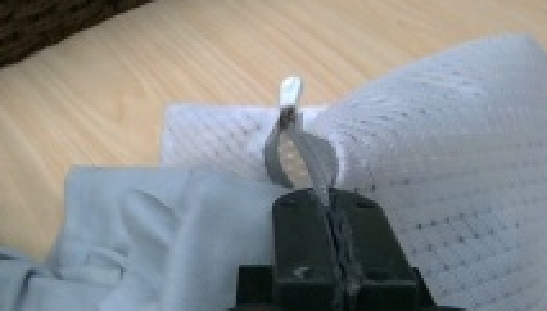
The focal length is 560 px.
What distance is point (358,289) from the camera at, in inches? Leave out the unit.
2.9
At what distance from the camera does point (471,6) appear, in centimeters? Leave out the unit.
37.6
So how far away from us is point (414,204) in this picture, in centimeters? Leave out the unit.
15.6
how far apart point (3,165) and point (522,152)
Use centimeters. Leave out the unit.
26.1
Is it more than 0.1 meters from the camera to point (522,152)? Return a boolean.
true
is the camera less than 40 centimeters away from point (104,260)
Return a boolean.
true
